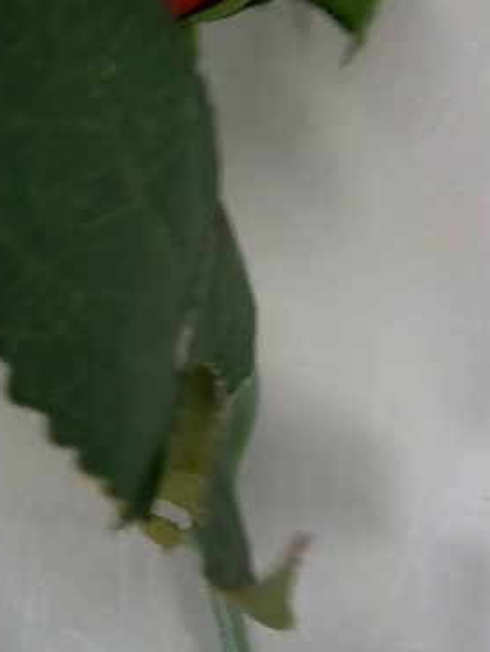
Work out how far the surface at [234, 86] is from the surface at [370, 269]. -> around 3.7 centimetres
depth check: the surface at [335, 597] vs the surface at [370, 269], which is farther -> the surface at [335, 597]
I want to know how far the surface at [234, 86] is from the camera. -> around 10.3 centimetres
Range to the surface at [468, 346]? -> around 12.0 centimetres
